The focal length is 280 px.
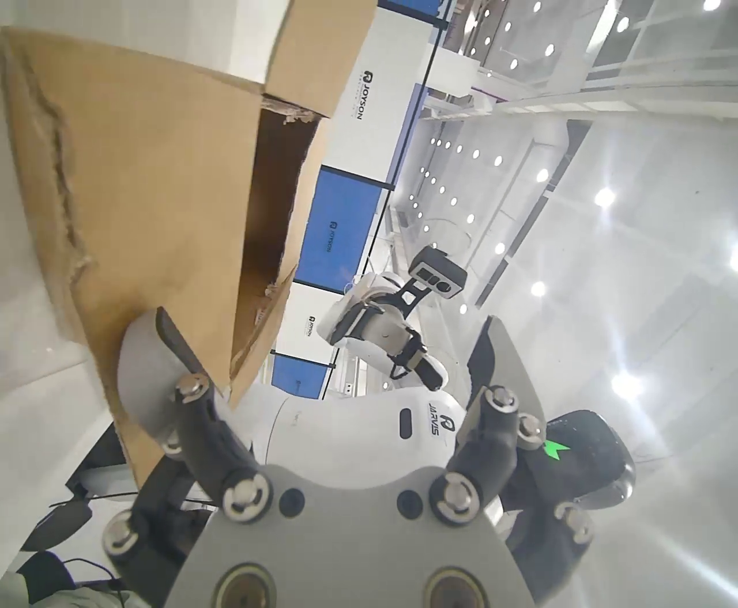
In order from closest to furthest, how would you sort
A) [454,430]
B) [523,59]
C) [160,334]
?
[160,334] < [454,430] < [523,59]

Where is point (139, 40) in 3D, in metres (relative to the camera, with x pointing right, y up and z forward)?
(-0.184, 0.232, 0.212)

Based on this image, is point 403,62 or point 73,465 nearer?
point 73,465

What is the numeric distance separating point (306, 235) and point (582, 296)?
4862mm

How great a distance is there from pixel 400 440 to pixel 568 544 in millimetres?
485

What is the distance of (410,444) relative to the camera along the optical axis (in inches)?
19.54

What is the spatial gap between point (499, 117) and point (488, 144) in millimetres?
660

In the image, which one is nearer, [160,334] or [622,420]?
[160,334]

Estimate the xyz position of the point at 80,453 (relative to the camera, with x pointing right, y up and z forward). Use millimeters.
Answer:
(-317, -169, 295)

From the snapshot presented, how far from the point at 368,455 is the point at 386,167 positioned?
2.792 m

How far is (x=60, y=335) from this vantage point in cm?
23.5

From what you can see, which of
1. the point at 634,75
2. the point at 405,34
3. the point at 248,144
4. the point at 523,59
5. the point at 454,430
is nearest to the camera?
the point at 248,144

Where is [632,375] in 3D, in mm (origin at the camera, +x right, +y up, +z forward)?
(4172, -989, 3853)

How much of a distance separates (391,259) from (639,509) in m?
7.272

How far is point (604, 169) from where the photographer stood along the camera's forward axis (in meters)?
4.543

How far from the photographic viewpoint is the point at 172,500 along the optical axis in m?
0.077

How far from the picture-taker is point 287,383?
4218mm

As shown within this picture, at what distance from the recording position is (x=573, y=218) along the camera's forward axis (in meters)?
5.006

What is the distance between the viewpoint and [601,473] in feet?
1.473

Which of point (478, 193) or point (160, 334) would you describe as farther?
point (478, 193)

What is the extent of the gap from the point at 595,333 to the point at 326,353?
14.669 ft

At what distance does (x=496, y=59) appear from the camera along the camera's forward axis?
6344 mm

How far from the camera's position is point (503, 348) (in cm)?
10.3
